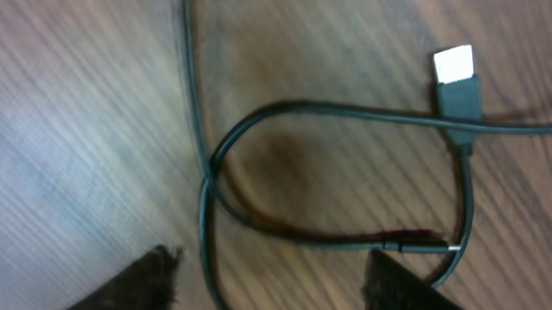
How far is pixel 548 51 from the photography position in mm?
132

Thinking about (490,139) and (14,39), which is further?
(490,139)

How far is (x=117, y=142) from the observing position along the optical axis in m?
0.13

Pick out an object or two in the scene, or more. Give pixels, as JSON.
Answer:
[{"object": "looped cable", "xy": [333, 109]}]

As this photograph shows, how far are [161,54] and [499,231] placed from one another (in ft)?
0.61

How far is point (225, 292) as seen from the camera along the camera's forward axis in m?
0.16

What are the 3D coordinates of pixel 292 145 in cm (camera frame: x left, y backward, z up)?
(-0.7, -13.6, 0.4)

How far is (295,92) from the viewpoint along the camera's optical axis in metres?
0.13

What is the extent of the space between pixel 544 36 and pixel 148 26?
0.546ft

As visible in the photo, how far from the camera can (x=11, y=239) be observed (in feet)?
0.46

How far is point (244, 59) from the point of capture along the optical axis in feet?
0.41

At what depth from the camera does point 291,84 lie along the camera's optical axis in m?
0.13

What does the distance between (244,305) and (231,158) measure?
0.273ft

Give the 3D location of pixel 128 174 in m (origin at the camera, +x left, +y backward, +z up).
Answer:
(0.066, -0.135, -0.009)

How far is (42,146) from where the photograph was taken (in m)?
0.13

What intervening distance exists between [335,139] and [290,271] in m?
0.07

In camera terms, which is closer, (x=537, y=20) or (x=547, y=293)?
(x=537, y=20)

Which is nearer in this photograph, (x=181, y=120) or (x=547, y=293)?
(x=181, y=120)
